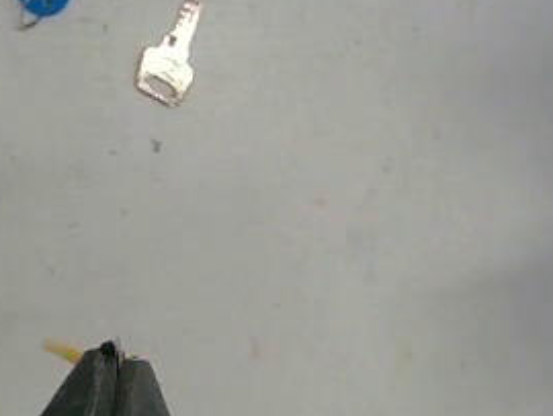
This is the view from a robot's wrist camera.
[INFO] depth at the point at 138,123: 33.2 cm.
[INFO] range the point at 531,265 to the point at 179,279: 23.9 cm.
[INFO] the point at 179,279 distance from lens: 35.0 cm.
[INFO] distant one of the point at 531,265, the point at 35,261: The point at 531,265.
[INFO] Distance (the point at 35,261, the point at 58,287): 1.5 cm.
